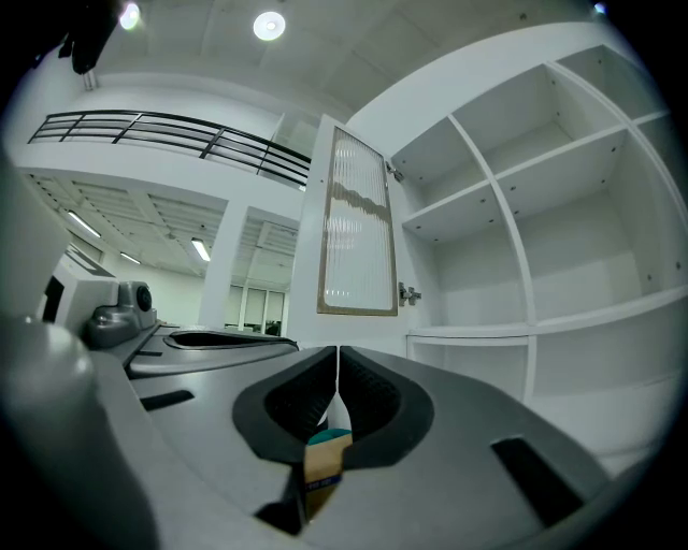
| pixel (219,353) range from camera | 70 millimeters |
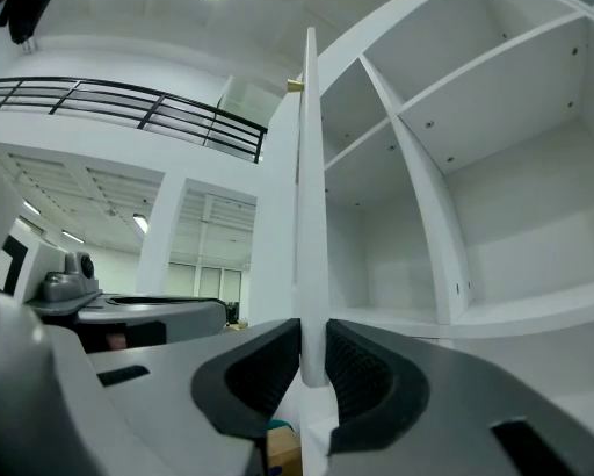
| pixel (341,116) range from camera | 533 millimeters |
